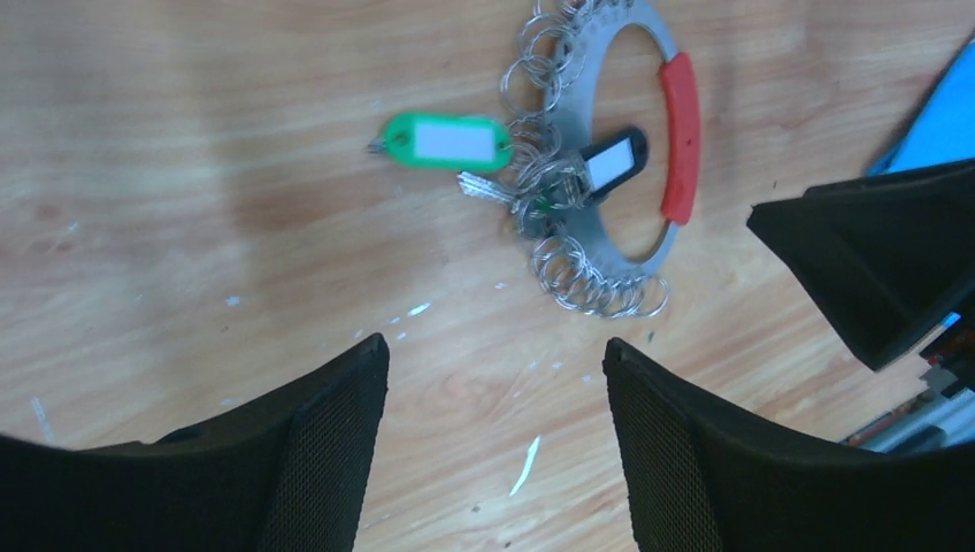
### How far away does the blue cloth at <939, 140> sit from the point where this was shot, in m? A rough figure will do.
0.31 meters

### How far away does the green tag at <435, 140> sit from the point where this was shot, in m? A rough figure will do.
0.18 meters

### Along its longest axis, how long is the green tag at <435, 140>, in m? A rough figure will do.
0.05 meters

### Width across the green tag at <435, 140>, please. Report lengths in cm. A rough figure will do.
2 centimeters

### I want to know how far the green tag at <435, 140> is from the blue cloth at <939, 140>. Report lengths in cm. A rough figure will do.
33 centimeters

